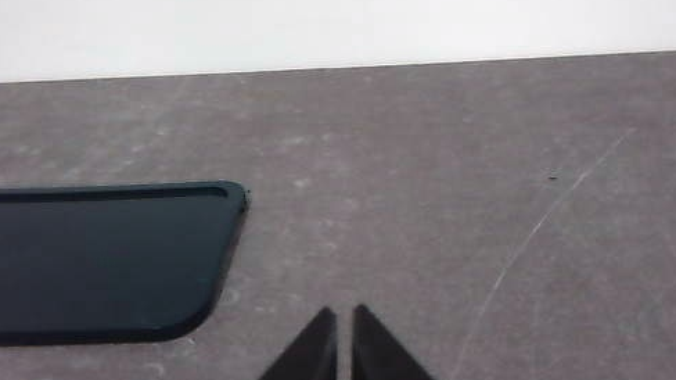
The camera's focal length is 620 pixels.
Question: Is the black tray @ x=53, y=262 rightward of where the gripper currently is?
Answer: nope

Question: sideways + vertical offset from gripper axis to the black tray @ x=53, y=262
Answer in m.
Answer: left by 0.181, down by 0.120

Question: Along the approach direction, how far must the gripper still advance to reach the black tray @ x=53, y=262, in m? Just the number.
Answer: 0.244

